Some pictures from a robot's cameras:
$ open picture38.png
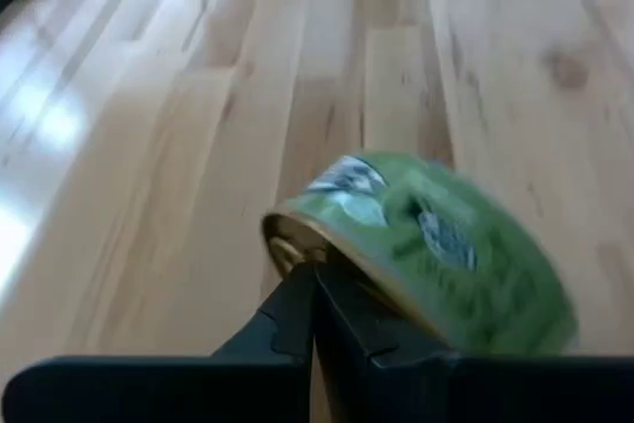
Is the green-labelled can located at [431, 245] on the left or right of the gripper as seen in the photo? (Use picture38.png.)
right
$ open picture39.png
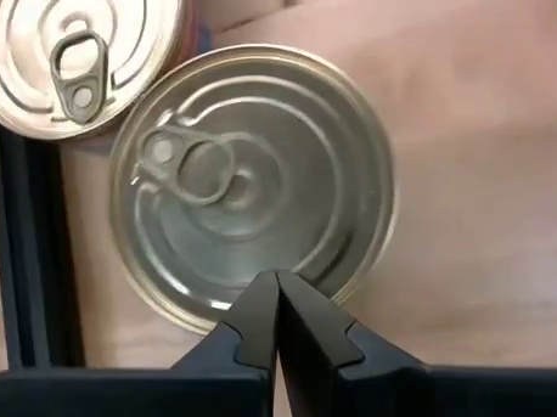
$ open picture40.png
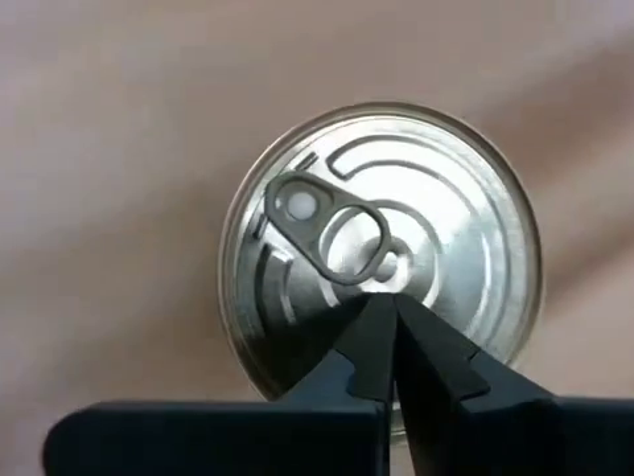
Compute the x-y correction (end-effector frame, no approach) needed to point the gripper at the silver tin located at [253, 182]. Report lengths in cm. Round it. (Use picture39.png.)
1 left and 2 up
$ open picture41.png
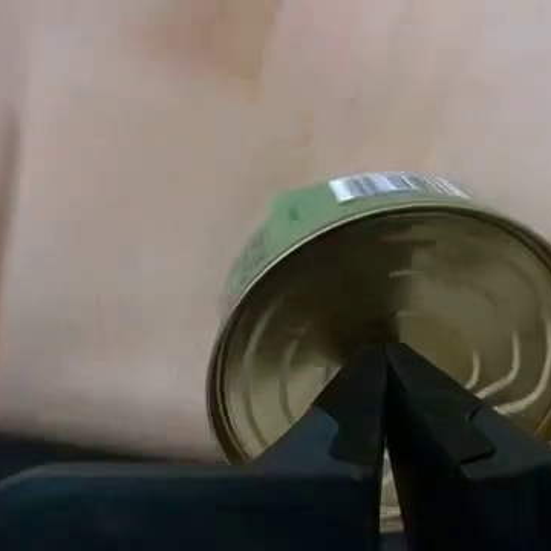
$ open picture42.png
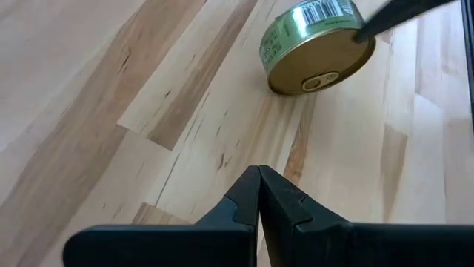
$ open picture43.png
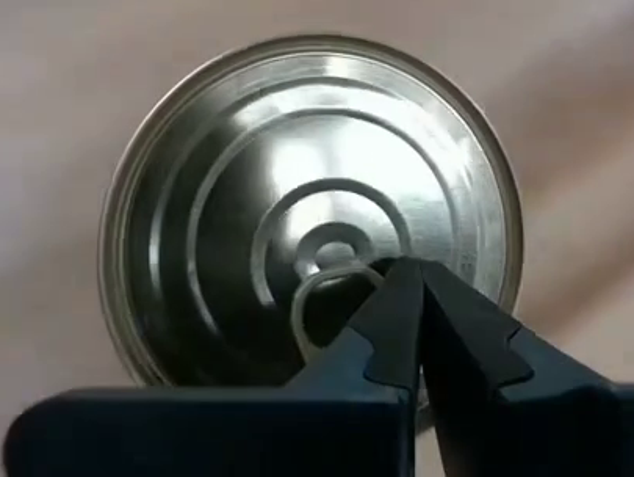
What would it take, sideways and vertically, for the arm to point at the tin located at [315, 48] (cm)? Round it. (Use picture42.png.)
4 right and 6 up
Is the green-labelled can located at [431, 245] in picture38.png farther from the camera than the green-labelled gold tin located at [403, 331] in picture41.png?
No
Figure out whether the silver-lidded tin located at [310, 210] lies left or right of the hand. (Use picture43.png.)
left
